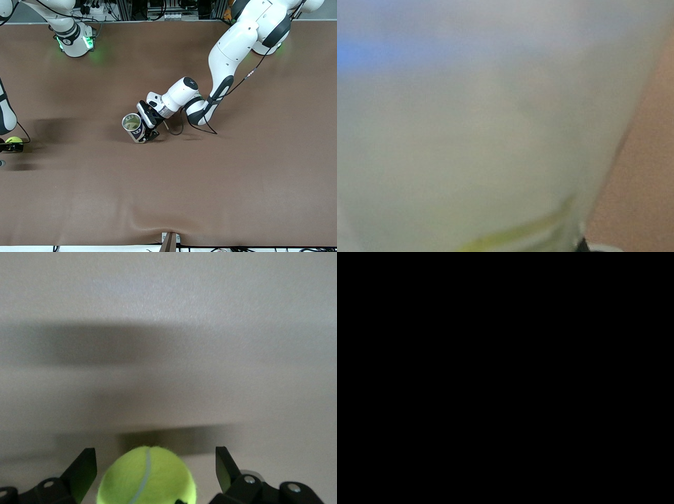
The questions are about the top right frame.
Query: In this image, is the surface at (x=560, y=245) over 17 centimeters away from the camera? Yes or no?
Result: no
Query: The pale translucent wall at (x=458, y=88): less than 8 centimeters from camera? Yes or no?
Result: no
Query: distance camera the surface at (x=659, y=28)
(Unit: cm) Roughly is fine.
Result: 30 centimeters
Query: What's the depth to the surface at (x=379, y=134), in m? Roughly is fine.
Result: 0.16 meters
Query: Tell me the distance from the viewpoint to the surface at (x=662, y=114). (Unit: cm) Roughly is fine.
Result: 27 centimeters
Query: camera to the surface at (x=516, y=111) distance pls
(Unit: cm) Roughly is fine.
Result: 18 centimeters
